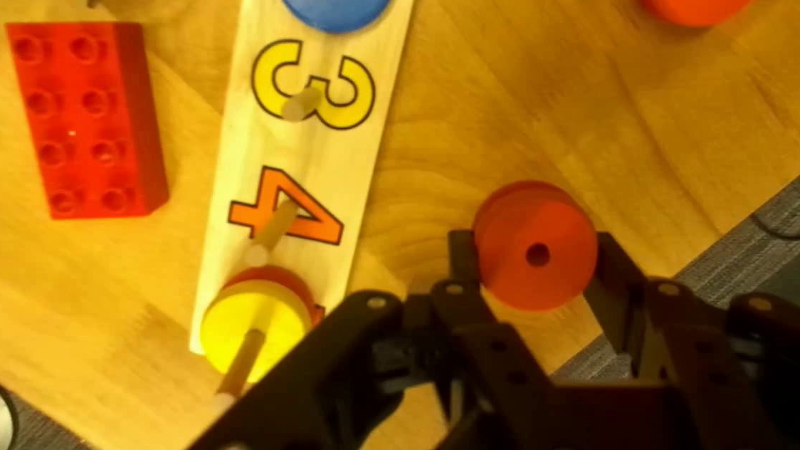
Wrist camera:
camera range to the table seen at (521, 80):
19 cm
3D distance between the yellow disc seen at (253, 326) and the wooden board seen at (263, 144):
6 cm
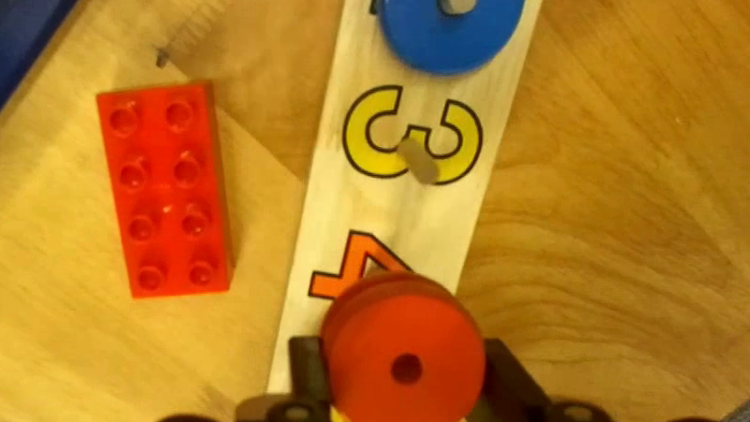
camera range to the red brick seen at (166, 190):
20 cm
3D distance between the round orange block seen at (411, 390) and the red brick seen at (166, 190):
9 cm
